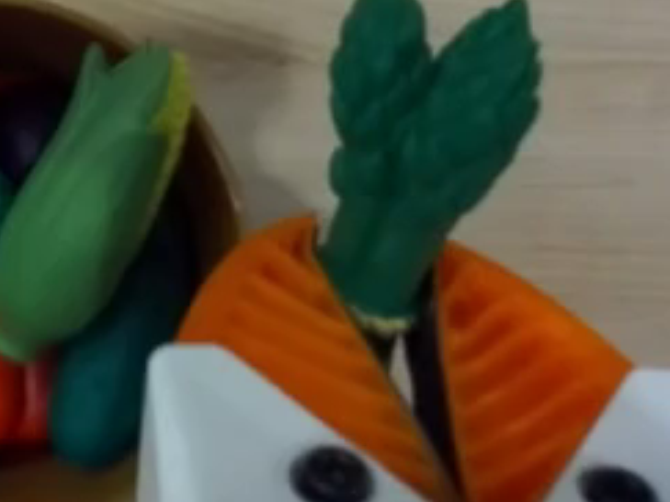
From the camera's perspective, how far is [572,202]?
35.4 centimetres

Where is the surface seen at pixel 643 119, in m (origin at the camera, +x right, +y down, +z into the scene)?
(0.099, -0.043, 0.361)

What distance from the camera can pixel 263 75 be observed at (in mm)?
320

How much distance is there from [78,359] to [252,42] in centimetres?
12.5

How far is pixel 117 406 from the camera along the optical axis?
24.5 centimetres

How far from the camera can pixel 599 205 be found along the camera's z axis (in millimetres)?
357

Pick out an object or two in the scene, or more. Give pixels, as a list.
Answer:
- green vegetable (423, 128)

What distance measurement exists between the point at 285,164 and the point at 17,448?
123mm

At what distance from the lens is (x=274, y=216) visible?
321 mm

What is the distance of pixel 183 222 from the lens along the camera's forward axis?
0.843 ft

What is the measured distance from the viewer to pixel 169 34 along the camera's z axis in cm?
31.0

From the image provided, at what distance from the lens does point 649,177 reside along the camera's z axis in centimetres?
36.2

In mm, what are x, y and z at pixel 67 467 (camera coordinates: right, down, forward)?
(-70, 57, 257)
